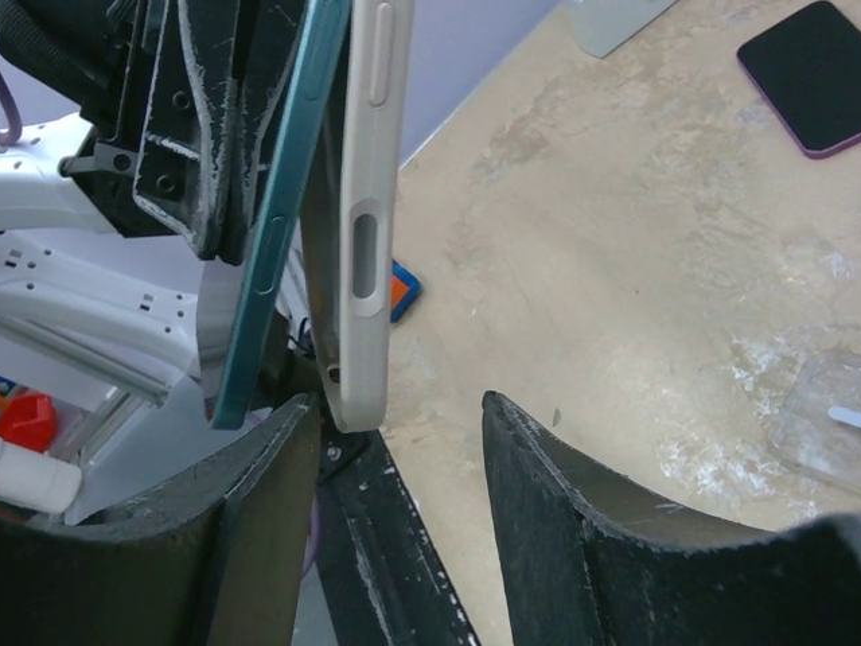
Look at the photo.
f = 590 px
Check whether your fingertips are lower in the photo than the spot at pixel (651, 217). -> yes
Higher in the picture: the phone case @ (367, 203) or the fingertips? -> the phone case @ (367, 203)
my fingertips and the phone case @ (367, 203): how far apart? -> about 0.06 meters
